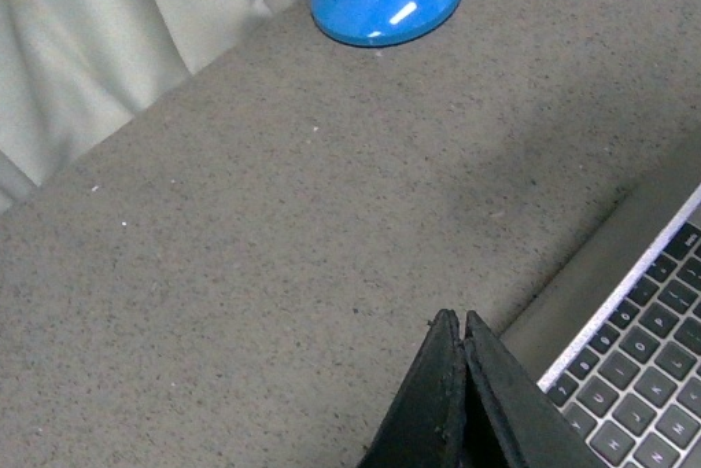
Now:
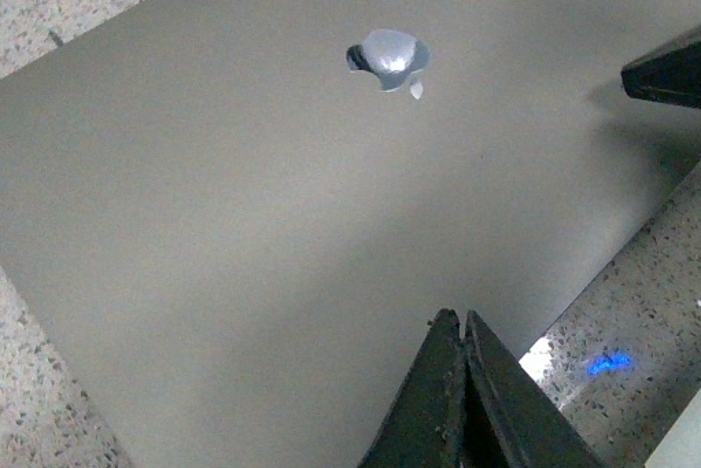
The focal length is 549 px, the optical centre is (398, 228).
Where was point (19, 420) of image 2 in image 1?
out of view
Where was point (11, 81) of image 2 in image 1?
out of view
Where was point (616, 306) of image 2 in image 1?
out of view
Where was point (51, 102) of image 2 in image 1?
out of view
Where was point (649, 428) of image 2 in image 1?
out of view
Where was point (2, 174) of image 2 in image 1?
out of view
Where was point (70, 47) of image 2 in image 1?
hidden
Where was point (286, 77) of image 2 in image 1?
out of view
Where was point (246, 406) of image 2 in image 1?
out of view
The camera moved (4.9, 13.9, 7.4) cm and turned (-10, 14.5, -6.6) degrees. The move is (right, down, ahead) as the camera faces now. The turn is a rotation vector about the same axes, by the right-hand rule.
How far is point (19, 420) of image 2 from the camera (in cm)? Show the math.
In image 1: out of view, so can't triangulate
Depth ≈ 17.1 cm
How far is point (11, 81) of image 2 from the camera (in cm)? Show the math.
In image 1: out of view, so can't triangulate
Depth ≈ 20.7 cm
